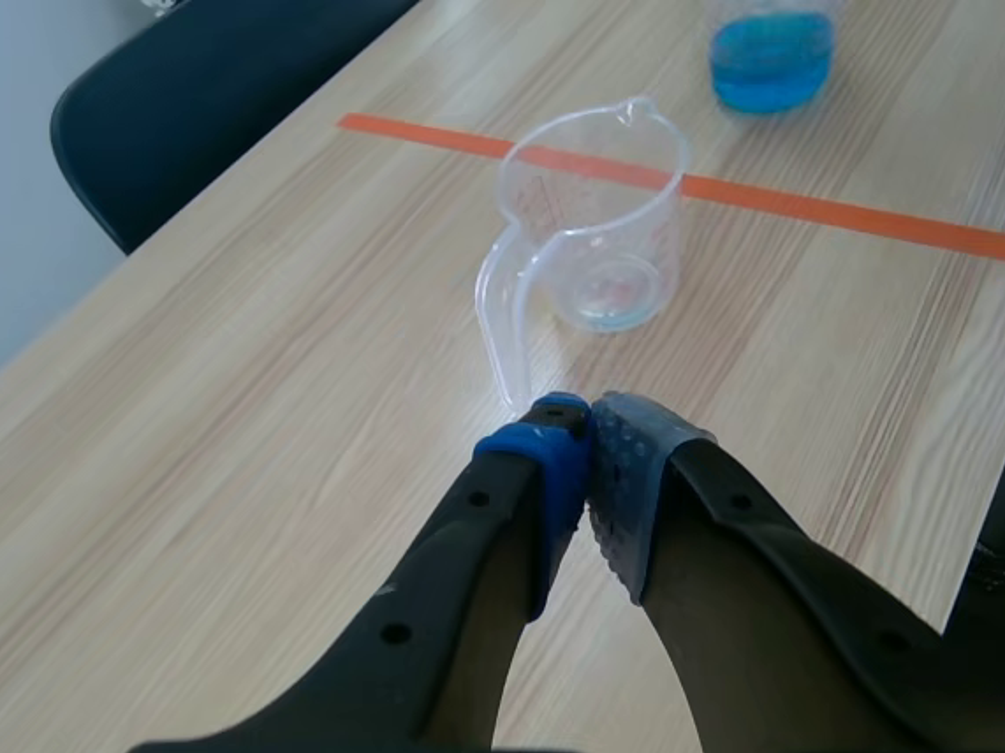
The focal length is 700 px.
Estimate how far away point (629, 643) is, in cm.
28.6
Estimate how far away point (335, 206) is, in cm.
51.9
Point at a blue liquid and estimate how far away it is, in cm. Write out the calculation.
Position in the image: (770, 60)
Endpoints: (710, 62), (829, 62)
Size in pixels = 829 - 710 = 119 px
Real size ≈ 7.5 cm
Depth = focal length × real size / size in pixels = 700 × 7.5 / 119 = 44.1 cm
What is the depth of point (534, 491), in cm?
8.5
